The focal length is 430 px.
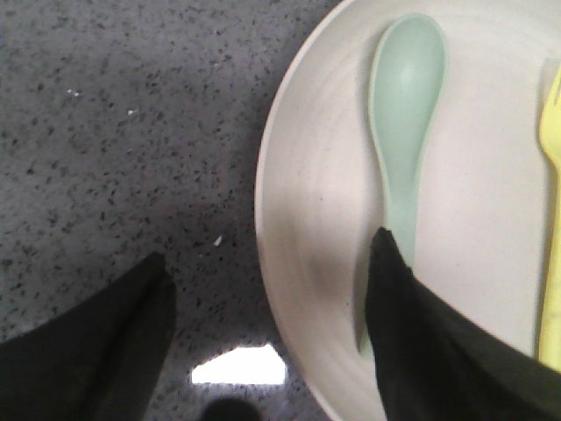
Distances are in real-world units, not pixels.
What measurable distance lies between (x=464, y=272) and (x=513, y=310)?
3.1cm

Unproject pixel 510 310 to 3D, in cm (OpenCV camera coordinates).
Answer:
(10.9, 5.7, 20.6)

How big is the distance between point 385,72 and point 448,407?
0.467 ft

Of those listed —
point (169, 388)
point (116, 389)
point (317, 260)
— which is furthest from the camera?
point (317, 260)

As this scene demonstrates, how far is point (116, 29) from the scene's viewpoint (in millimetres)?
184

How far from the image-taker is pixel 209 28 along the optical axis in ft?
0.64

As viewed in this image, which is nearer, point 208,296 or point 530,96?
point 208,296

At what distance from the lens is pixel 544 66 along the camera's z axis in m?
0.22

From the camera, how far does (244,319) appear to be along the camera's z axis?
0.18 meters

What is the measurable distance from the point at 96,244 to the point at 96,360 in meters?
0.11

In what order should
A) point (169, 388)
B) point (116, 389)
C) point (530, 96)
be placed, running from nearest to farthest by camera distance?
point (116, 389), point (169, 388), point (530, 96)

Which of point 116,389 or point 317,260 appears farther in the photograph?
point 317,260

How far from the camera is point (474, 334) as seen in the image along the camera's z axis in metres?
0.08

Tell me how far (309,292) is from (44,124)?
12.8 cm

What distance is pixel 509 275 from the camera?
208mm

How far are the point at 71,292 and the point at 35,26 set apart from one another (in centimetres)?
10.8

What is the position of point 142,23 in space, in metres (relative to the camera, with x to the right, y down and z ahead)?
(-0.060, -0.072, 0.187)

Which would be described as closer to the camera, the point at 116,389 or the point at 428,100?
the point at 116,389

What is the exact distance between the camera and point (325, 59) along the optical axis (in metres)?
0.17

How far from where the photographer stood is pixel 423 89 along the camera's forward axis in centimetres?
18.5

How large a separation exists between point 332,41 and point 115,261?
0.408ft

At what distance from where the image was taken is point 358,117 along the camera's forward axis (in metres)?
0.20

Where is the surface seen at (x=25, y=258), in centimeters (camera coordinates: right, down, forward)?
(-9.7, 2.5, 16.4)
